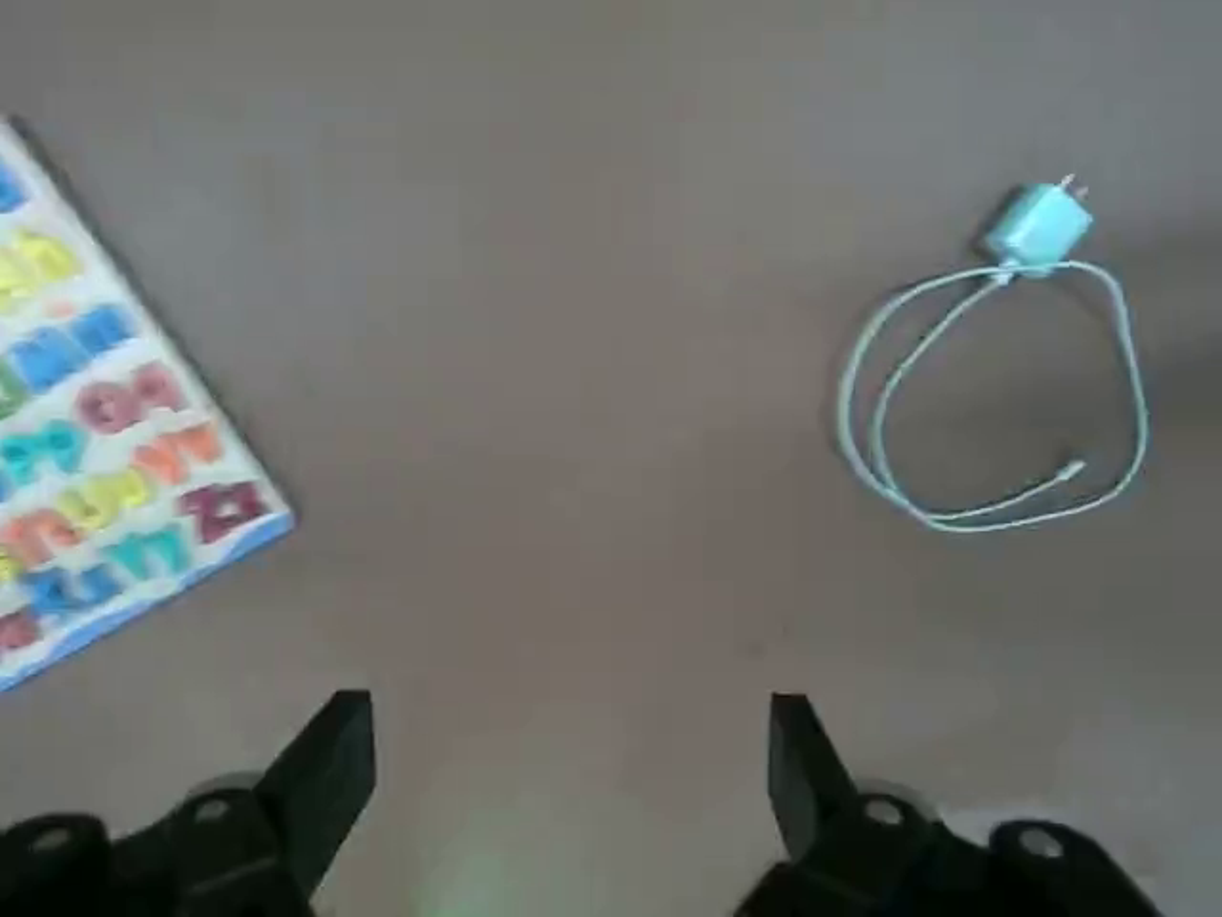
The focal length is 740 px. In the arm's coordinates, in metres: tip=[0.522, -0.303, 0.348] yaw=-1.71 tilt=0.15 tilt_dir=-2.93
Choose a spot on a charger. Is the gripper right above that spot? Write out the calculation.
Charger: pixel (1037, 230)
Spot straight below the gripper: (583, 406)
Offset right in the picture ≈ 0.276 m
Offset up in the picture ≈ 0.110 m
Picture right, in the arm's axes = (cos(yaw), sin(yaw)) = (cos(-1.71), sin(-1.71)) = (-0.139, -0.990)
Picture up, in the arm's axes = (-sin(yaw), cos(yaw)) = (0.990, -0.139)
Move = offset right × picture right + offset up × picture up = 0.276 × (-0.139, -0.990) + 0.110 × (0.990, -0.139) = (0.071, -0.289) m
Target = tip + move = (0.522, -0.303) + (0.071, -0.289) = (0.593, -0.592) m
Distance to move = √(0.071² + (-0.289)²) = 0.298 m
Lined up (within 0.02 m)? 0.298 ≥ 0.02, so no
